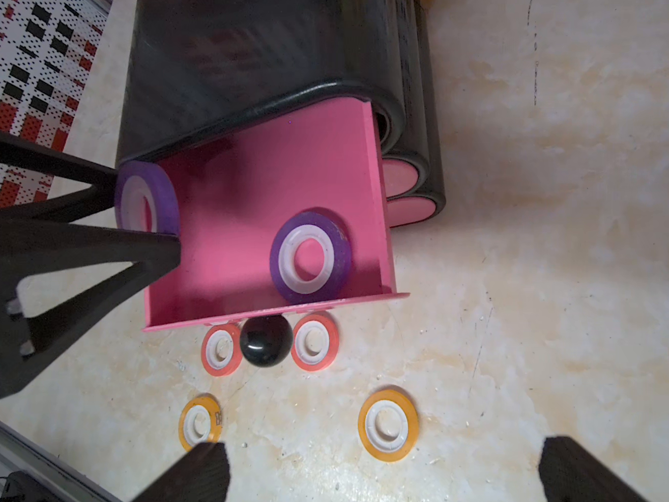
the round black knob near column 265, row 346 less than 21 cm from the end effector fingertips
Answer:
Yes.
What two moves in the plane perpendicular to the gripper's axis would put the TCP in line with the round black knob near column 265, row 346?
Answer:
6.8 cm to the left, then 3.8 cm down.
